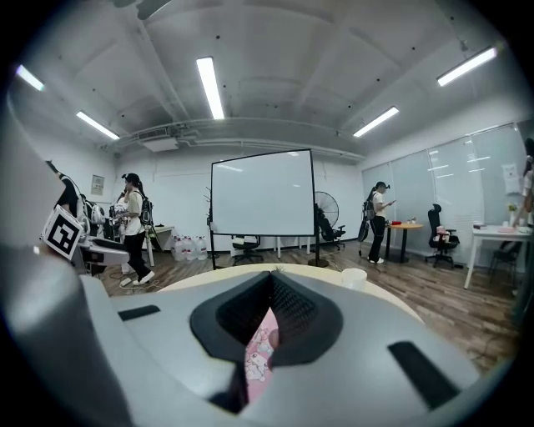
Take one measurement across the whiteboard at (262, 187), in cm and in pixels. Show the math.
True size ≈ 86.9 cm
Edge pixels: (262, 155), (262, 235)
Size in the image = 235 − 155 = 80 px
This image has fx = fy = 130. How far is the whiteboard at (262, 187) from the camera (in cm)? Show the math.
Depth = focal length × true size ÷ size in the image = 130 × 86.9 ÷ 80 = 141.2 cm
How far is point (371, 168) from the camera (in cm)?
319.6
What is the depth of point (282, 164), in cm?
126.1
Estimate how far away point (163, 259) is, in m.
2.31
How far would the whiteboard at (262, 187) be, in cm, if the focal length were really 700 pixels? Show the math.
Depth = focal length × true size ÷ size in the image = 700 × 86.9 ÷ 80 = 760.4 cm
